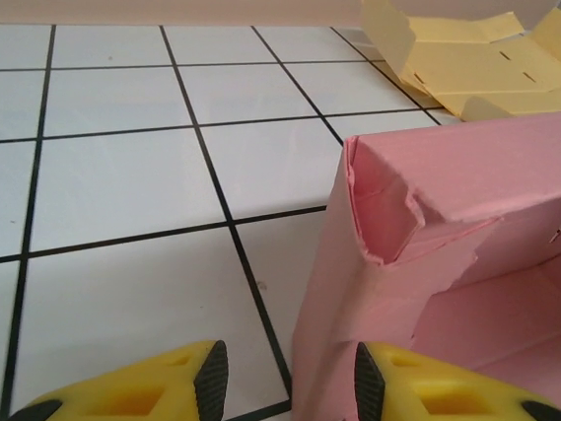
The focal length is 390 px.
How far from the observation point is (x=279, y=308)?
17.9 centimetres

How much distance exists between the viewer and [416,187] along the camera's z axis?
85 millimetres

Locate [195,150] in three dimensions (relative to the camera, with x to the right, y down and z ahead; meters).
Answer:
(-0.056, -0.040, 0.260)

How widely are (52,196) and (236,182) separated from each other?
4.01 inches

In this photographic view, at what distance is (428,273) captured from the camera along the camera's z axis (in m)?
0.10

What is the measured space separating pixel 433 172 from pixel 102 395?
0.08 metres

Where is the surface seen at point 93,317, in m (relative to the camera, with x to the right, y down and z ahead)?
(-0.080, 0.046, 0.165)

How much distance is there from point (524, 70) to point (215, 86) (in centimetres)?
34.6

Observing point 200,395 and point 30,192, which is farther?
point 30,192

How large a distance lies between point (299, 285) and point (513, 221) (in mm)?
102

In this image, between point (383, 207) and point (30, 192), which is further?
point (30, 192)

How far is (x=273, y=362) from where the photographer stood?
0.525 feet

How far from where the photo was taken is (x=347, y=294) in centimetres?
9.4

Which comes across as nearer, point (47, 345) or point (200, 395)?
point (200, 395)

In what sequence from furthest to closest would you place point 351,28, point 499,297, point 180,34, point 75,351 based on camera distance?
point 351,28
point 180,34
point 499,297
point 75,351

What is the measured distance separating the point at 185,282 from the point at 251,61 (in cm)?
25.9

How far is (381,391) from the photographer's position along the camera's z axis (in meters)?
0.07

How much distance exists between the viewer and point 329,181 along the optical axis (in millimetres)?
252

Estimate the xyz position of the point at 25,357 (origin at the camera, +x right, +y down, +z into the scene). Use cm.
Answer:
(-9.9, 5.7, 15.0)

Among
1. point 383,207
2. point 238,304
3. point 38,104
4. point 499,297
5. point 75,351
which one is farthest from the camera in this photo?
point 38,104

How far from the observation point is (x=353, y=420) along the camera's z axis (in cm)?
14.5

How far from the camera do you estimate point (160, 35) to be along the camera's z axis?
39.2cm
